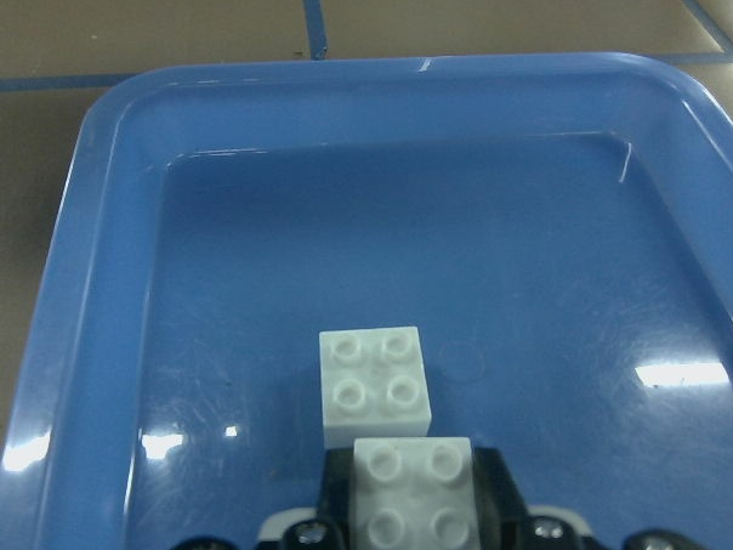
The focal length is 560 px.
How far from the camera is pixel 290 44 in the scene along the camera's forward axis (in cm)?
31.1

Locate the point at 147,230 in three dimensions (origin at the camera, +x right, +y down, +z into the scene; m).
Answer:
(-0.086, -0.018, 0.223)

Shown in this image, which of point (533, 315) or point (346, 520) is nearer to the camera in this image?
point (346, 520)

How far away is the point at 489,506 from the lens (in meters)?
0.131

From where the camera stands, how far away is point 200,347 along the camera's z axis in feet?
0.652

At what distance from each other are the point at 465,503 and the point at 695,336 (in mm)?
121

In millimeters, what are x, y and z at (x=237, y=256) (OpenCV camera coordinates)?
(-51, -7, 222)

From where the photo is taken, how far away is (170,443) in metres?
0.178

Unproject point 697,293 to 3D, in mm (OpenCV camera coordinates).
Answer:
(130, 7, 220)

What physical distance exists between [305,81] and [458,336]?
12.6 cm

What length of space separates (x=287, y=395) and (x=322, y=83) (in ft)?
0.441

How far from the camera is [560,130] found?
27.1cm

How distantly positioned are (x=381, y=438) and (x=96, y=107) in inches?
6.70

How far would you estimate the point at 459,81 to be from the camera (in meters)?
0.250

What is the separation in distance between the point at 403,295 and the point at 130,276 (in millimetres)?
99

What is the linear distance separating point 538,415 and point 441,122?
14.0 cm

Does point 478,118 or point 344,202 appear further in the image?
point 478,118

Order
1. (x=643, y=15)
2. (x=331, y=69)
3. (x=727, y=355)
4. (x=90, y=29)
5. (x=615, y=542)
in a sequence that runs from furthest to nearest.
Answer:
(x=643, y=15) → (x=90, y=29) → (x=331, y=69) → (x=727, y=355) → (x=615, y=542)

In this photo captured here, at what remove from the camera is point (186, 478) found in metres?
0.172

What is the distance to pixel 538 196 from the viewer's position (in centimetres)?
24.8

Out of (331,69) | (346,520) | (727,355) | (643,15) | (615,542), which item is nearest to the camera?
(346,520)

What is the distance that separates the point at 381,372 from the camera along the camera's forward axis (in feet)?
0.572

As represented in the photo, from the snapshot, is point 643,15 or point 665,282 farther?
point 643,15
